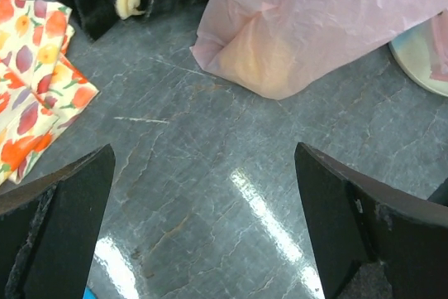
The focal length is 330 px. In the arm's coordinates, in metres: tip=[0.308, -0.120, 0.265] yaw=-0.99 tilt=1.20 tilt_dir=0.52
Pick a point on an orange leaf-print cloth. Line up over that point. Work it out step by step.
Orange leaf-print cloth: at (12, 93)
Where the gripper would land: (175, 191)
Gap right in the image ≈ -0.183 m
Gap up in the image ≈ 0.100 m
Image right, in the arm's axes = (cos(yaw), sin(yaw)) = (cos(-0.99), sin(-0.99)) = (0.549, -0.836)
Image up, in the arm's axes = (-sin(yaw), cos(yaw)) = (0.836, 0.549)
Move = gap right × image right + gap up × image up = -0.183 × (0.549, -0.836) + 0.100 × (0.836, 0.549) = (-0.017, 0.208) m
Goal = tip + move = (0.308, -0.120) + (-0.017, 0.208) = (0.291, 0.088) m
Distance to move = √((-0.017)² + 0.208²) = 0.209 m
Already lined up (within 0.02 m)? 0.209 ≥ 0.02, so no
